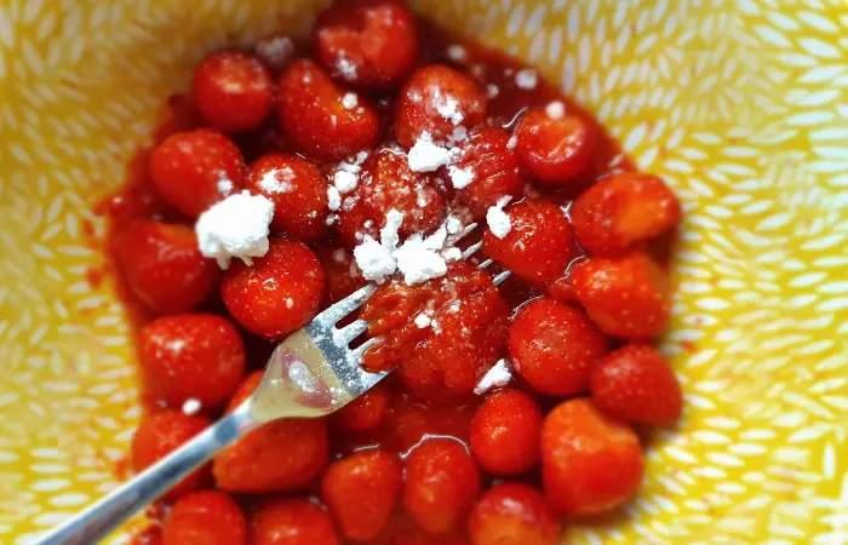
Does the sugar at (235, 229) measure less than 50 millimetres from side to side? yep
I'd like to know the width of the strawberry at (445, 333). Report lengths in millimetres. 33 millimetres
how wide the fork tine at (345, 305) is in millimetres? 4 millimetres
How much distance lies between the strawberry at (445, 333) and the sugar at (235, 229), point to point in millimetres? 66 millimetres
Estimate the distance from the camera to the sugar at (235, 229). Report lengths in millimetres. 324 millimetres
